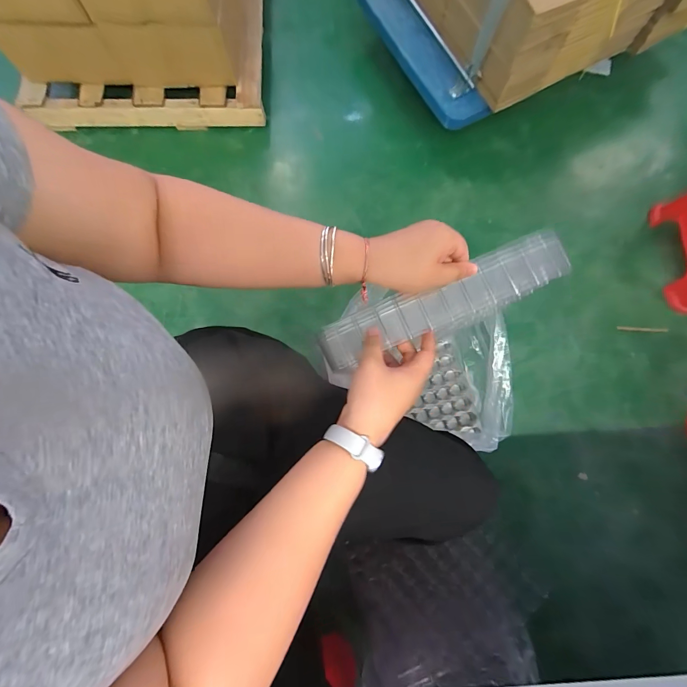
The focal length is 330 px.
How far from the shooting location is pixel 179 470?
0.197 metres

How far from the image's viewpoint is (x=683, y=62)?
125.5 cm

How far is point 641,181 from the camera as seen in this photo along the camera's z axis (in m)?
1.148

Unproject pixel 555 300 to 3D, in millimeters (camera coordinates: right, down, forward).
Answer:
(654, -132, 1020)

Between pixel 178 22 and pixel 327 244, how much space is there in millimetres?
1066

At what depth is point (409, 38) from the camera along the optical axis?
104.7 cm

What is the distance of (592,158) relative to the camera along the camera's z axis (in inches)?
45.80

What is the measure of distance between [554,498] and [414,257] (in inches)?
39.07

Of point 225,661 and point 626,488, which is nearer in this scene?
point 225,661

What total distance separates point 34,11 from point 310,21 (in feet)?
3.097

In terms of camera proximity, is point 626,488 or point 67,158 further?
point 626,488

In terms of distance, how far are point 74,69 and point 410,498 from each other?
1.506 metres

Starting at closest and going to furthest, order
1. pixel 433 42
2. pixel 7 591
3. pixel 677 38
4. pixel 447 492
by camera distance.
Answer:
pixel 7 591
pixel 447 492
pixel 433 42
pixel 677 38

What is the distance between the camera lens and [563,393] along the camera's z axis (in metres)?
1.018

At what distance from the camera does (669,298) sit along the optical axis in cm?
104.2

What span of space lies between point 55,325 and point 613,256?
1.368 metres

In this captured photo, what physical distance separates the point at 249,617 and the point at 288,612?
0.030 m

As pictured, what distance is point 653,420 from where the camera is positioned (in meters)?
1.004

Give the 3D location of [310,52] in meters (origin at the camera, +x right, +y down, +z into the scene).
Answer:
(-0.135, -1.181, 1.342)

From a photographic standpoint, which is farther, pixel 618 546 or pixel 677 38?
pixel 677 38

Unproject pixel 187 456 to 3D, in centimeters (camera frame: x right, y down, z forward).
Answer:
(-9.6, 7.0, 20.4)

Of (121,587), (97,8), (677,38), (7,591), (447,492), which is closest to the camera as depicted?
(7,591)

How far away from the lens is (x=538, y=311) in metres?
1.025
